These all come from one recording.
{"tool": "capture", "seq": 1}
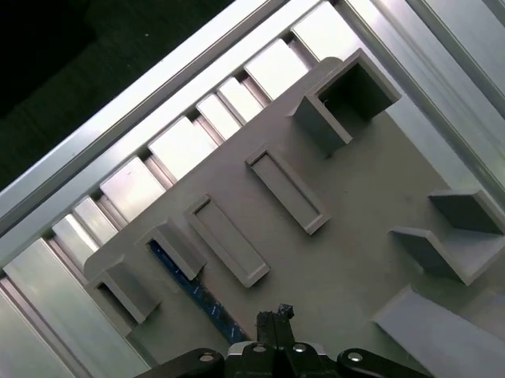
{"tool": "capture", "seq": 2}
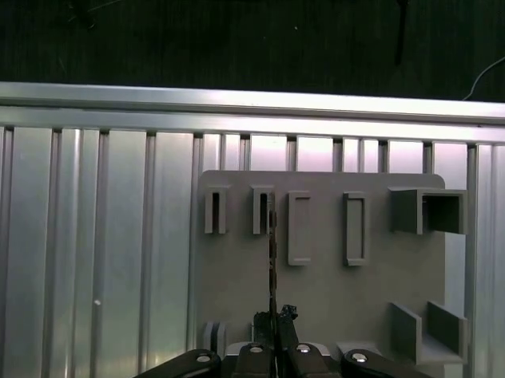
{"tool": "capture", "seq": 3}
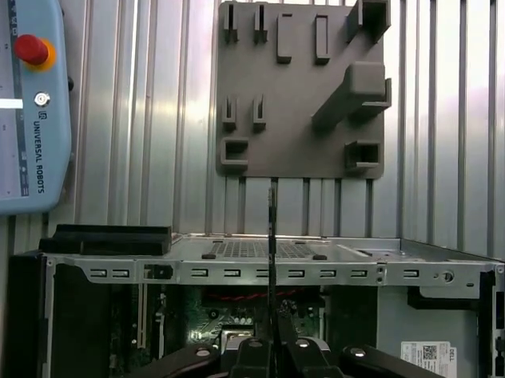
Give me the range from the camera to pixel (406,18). 16 inches
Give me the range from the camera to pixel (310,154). 15 inches
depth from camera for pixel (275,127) 15 inches
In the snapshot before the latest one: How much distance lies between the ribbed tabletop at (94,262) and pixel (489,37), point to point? 58 inches
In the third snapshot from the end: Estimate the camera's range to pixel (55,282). 8 inches
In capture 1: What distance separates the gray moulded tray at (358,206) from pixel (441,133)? 3 inches
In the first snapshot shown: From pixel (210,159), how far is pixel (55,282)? 5 inches
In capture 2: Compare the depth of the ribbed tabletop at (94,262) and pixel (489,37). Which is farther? pixel (489,37)
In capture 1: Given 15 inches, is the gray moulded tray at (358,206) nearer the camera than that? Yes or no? yes
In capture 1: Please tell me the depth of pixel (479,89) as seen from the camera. 8 inches
